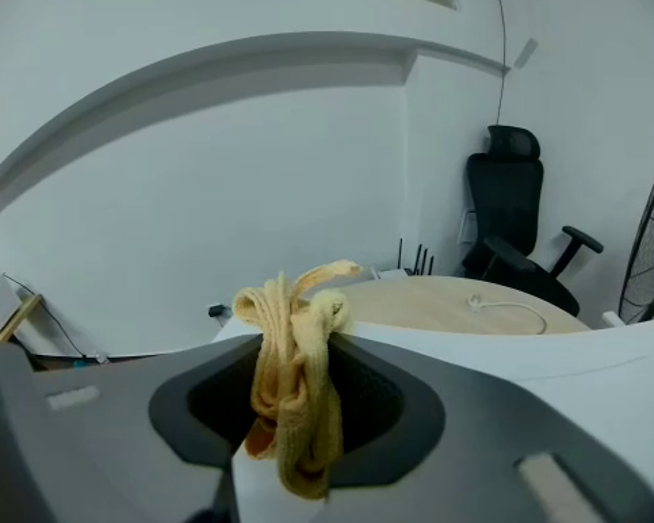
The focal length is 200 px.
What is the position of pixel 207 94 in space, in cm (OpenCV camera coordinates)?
(-42.2, -60.5, 52.3)

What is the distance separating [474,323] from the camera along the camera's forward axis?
16.93 inches

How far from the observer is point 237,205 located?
0.79 meters

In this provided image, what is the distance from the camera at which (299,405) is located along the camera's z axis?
0.300 ft

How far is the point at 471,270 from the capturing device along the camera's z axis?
3.333 feet

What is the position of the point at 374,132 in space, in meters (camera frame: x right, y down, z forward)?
(0.220, -0.554, 0.788)

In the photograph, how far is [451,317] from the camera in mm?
455

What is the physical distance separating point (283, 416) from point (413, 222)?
1.07 meters

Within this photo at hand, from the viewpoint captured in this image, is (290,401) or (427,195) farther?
(427,195)

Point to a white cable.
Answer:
(503, 304)

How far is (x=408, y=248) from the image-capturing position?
111.1 centimetres

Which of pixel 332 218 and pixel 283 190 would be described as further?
pixel 332 218

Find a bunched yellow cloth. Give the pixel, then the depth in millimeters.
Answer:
(294, 392), 97 millimeters

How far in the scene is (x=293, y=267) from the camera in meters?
1.03

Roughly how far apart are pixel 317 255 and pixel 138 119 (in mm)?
995

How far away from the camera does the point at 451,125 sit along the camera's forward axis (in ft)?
2.50

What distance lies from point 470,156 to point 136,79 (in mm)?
1430

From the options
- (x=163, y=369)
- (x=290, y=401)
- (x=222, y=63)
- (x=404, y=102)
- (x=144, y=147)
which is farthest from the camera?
(x=404, y=102)

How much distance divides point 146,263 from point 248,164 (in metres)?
0.70
